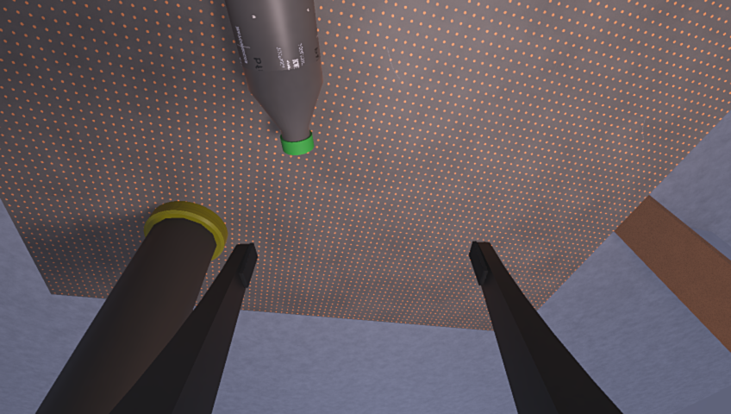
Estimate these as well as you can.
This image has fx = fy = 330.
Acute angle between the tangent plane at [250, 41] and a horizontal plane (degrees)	28 degrees
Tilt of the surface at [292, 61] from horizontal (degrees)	24 degrees
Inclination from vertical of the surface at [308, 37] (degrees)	35 degrees
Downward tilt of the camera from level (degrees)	51 degrees
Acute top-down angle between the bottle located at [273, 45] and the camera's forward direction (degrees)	2 degrees
